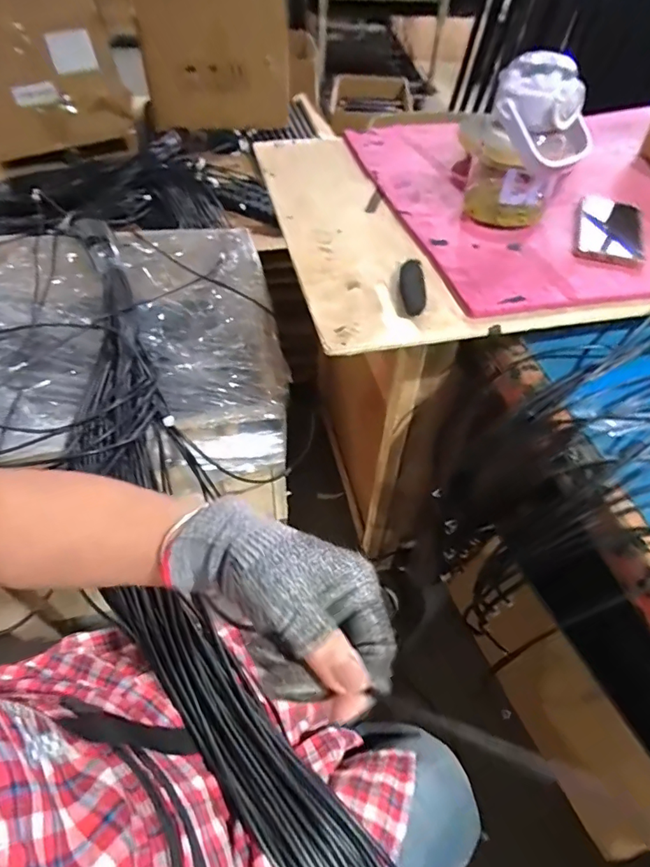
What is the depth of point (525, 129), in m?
0.568
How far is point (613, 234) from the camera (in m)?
0.638
